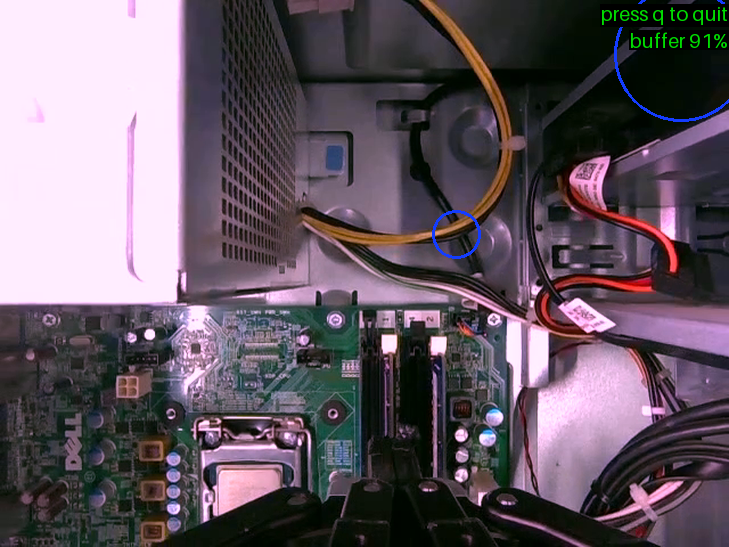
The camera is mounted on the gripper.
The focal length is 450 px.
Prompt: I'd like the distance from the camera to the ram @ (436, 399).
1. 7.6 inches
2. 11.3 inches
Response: 1

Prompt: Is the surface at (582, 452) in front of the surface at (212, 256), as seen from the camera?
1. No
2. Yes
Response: 1

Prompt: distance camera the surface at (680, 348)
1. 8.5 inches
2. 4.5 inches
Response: 2

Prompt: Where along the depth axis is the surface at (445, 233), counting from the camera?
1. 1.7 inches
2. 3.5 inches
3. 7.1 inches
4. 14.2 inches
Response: 3

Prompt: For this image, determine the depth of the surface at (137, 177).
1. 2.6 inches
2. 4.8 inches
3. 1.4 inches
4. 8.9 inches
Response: 1

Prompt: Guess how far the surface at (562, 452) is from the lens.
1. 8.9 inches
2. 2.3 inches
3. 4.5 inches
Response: 1

